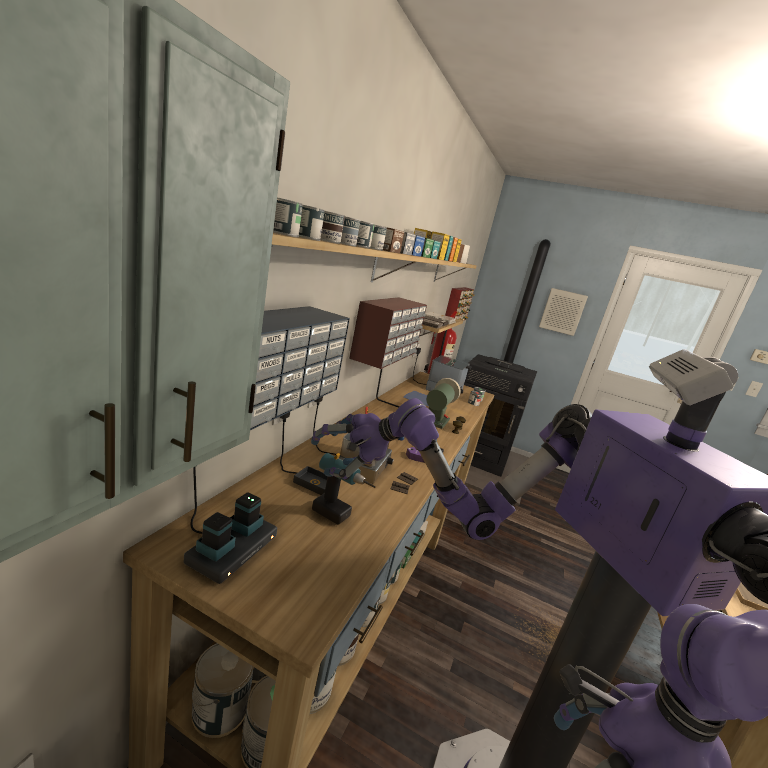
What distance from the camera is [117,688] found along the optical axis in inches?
46.36

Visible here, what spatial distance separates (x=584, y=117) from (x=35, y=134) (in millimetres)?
2298

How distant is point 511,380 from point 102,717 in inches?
118.12

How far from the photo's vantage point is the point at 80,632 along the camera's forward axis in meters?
1.000

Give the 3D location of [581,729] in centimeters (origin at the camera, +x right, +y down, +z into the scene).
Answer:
(52.2, 91.3, 112.4)

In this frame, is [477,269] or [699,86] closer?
[699,86]

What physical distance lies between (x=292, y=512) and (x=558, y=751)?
3.196 ft

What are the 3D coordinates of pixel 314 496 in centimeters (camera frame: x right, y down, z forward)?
(-23.0, 37.2, 140.8)

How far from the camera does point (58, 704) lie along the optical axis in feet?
3.302

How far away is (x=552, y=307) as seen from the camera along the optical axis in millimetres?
3691

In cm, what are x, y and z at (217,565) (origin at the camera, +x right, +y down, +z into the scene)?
(-39.7, 43.2, 101.4)

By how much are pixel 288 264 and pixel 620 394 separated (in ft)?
11.109

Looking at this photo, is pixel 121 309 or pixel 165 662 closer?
pixel 121 309

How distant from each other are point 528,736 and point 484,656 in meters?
0.815

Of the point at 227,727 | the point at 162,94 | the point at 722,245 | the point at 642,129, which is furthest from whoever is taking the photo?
the point at 722,245

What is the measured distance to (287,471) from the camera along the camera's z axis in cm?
149.7

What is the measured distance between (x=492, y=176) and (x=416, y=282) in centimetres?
146.8

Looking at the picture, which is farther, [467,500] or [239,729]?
[239,729]

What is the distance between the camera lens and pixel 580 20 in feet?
4.169

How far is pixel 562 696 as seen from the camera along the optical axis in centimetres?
111.2

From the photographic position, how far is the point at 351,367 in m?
1.951

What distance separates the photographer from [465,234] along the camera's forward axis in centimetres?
305.9

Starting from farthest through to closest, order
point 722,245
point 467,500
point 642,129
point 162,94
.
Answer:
1. point 722,245
2. point 642,129
3. point 467,500
4. point 162,94
